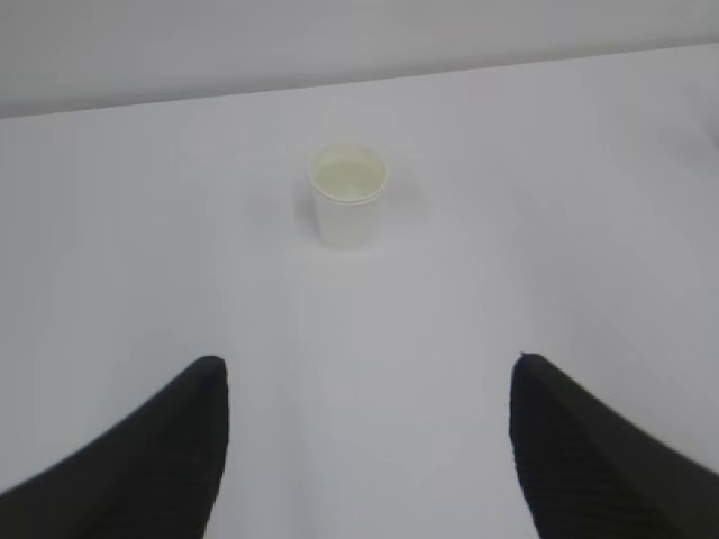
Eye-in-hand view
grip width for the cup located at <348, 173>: 2in
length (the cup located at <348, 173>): 4in
